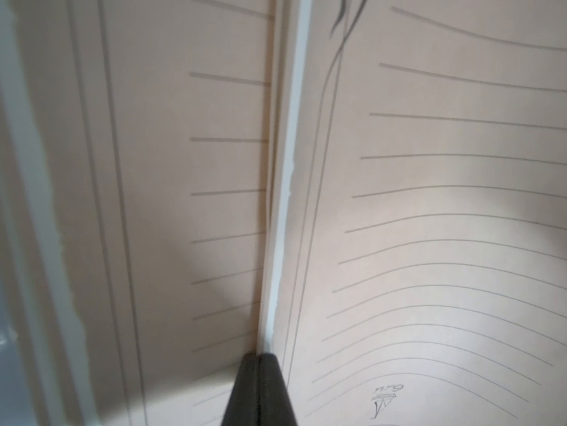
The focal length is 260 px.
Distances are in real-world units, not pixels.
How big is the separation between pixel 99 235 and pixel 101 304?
1.9 centimetres

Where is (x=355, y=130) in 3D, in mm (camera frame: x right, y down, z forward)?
(21, -23, 83)

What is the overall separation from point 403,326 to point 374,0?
129 millimetres

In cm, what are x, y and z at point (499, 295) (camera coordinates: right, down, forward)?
(10.2, 3.7, 13.6)

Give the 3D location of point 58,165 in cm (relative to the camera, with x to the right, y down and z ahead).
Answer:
(-4.6, -0.9, 5.0)

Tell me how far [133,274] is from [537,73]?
0.149m

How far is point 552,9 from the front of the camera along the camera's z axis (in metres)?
0.095

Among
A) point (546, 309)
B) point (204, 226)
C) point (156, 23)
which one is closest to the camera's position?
point (156, 23)

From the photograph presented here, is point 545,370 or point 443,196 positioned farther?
point 545,370

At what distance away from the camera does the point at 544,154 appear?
115 millimetres

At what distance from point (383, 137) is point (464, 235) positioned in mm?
67

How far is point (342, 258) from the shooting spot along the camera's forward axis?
102 mm

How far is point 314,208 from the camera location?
8.7 centimetres

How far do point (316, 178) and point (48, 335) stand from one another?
8.4 cm

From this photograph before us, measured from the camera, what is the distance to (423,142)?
0.096m

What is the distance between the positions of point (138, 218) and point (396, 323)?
12.5cm

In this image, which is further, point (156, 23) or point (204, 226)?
point (204, 226)

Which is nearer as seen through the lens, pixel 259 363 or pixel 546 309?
pixel 259 363

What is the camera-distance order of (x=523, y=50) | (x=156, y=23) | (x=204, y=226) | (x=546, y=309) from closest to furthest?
1. (x=156, y=23)
2. (x=204, y=226)
3. (x=523, y=50)
4. (x=546, y=309)

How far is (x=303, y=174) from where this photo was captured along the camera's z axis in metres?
0.081

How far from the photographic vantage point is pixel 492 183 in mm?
117

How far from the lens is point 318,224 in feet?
0.294

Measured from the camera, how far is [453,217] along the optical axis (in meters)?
0.118
